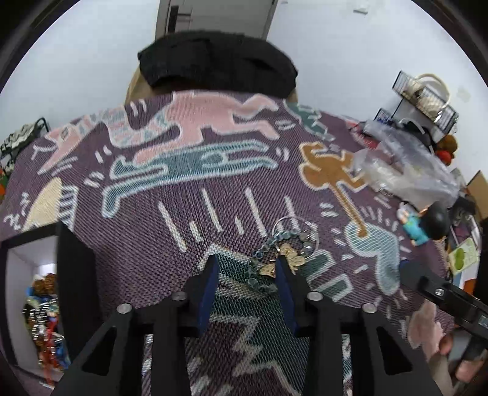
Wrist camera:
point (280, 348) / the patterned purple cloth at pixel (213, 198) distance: 16 centimeters
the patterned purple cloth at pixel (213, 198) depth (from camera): 20 centimeters
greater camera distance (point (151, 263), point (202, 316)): point (151, 263)
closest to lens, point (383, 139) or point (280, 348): point (280, 348)
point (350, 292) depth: 16 centimeters
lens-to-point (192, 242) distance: 16 centimeters
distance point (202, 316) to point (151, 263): 9 centimeters
